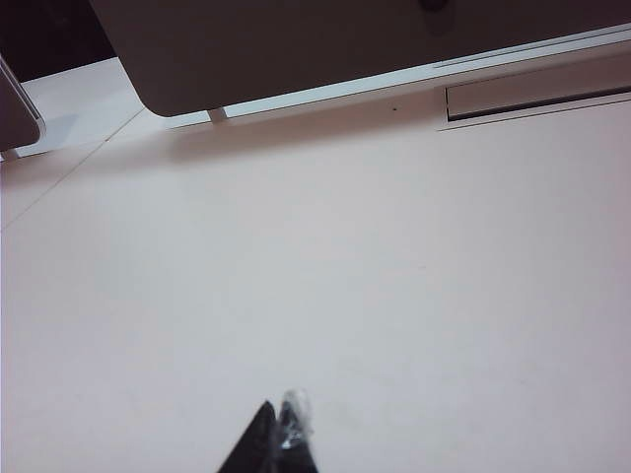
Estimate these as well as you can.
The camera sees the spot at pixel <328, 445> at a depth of nine inches.
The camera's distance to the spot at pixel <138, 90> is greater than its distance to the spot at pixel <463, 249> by thirteen inches.
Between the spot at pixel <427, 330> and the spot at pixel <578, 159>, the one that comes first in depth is the spot at pixel <427, 330>.
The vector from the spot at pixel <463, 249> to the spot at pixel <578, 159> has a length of five inches.
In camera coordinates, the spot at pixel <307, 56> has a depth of twenty-two inches.
